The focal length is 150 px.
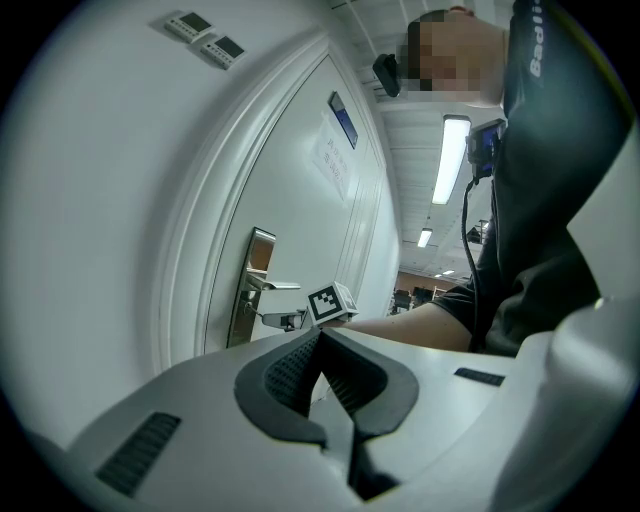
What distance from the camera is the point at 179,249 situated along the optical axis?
0.203m

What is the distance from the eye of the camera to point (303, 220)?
49.6cm

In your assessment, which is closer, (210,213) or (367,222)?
(210,213)

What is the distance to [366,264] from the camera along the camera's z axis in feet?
3.619

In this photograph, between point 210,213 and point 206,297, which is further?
point 206,297

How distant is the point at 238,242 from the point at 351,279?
775mm

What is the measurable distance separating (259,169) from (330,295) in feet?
1.099

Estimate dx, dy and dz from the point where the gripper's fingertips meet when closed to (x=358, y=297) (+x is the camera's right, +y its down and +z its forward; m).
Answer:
(0.283, 0.263, 0.977)

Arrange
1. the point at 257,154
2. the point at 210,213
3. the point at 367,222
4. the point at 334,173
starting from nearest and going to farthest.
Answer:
the point at 210,213 < the point at 257,154 < the point at 334,173 < the point at 367,222

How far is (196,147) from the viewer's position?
0.194 m

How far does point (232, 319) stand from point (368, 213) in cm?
100.3

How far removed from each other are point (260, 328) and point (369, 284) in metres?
1.198

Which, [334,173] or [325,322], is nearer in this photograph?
[325,322]

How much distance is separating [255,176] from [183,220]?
0.195 metres

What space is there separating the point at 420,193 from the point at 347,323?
2.431 meters

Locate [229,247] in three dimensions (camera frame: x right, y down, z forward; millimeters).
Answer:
(-201, -17, 308)

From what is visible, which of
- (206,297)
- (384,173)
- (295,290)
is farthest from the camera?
(384,173)

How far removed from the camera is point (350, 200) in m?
0.759

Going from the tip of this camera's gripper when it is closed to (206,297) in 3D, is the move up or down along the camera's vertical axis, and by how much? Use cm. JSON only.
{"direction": "down", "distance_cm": 3.8}

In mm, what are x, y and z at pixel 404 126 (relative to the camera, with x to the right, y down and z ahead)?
(805, -1224, 1059)

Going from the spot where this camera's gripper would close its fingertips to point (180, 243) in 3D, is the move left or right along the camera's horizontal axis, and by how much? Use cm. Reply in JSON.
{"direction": "left", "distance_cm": 24.4}

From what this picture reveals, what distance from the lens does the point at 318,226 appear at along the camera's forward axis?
57.2 cm

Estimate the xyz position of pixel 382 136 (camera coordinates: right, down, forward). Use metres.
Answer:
(0.579, -1.096, 1.119)

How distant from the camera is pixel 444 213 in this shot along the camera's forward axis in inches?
82.89

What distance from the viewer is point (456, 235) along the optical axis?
228.3 centimetres

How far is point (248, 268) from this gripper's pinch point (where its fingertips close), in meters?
0.299

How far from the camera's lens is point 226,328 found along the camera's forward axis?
32.6cm
